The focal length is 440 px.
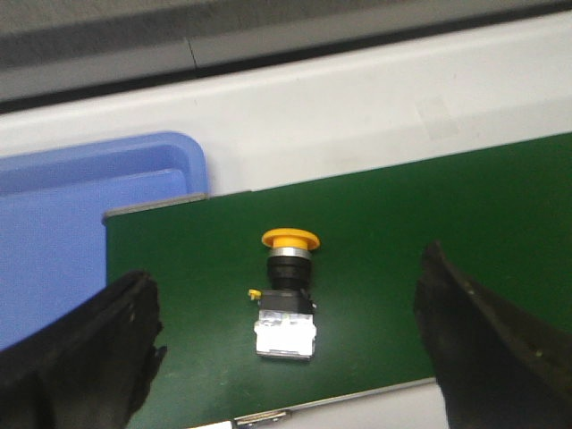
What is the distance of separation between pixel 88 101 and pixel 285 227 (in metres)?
0.274

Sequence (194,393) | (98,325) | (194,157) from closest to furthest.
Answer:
(98,325)
(194,393)
(194,157)

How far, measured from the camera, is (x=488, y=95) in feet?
1.460

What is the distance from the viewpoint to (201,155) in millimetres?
383

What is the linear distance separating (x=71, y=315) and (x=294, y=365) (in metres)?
0.214

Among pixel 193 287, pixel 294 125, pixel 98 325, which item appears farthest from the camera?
pixel 294 125

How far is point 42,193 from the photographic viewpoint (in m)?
0.404

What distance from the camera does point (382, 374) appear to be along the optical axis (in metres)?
0.270

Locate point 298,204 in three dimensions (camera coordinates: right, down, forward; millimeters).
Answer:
(8, 7, 322)

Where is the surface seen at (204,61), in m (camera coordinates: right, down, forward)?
(-0.084, -0.136, 0.447)

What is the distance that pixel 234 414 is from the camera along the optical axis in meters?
0.263

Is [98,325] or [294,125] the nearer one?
[98,325]

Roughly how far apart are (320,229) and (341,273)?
3.5cm

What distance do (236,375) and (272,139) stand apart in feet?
0.753

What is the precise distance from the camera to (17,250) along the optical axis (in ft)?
1.257

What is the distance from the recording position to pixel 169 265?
306 mm

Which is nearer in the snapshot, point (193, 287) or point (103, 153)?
point (193, 287)

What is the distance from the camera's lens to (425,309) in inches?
4.16

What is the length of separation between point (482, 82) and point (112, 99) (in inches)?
15.00

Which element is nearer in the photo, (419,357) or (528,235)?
(419,357)

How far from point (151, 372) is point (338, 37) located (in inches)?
16.39

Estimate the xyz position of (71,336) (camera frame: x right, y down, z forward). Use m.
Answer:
(-0.036, 0.024, 0.074)

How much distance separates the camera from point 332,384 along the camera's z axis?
0.881 feet
